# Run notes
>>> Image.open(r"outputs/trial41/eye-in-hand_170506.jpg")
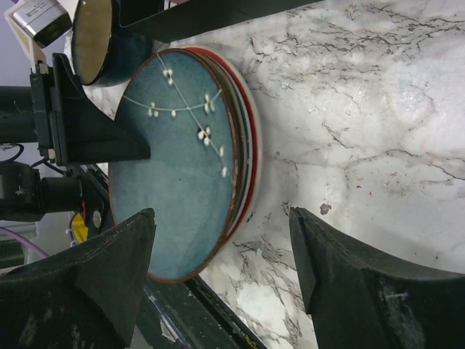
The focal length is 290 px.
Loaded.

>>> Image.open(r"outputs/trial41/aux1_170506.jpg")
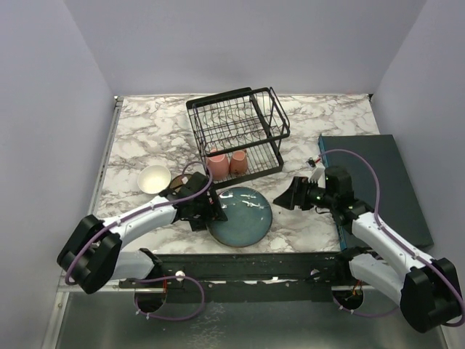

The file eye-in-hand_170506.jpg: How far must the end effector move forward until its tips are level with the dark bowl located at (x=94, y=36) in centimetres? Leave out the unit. 27.2
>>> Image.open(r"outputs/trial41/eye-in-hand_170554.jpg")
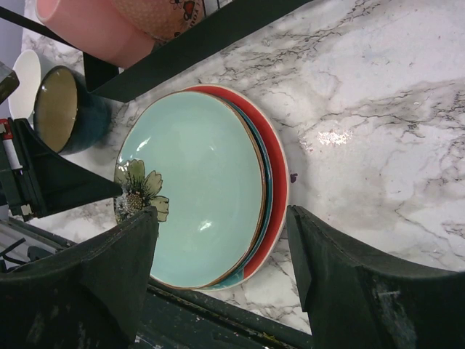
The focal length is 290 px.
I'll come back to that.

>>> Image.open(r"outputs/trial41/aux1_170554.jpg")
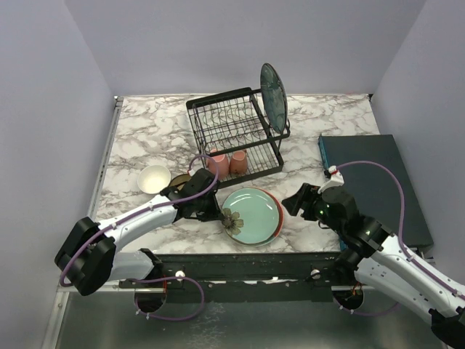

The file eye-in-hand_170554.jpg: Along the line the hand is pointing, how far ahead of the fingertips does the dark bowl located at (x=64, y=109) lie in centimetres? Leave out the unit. 23.3
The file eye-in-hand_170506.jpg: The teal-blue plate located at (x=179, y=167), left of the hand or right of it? left
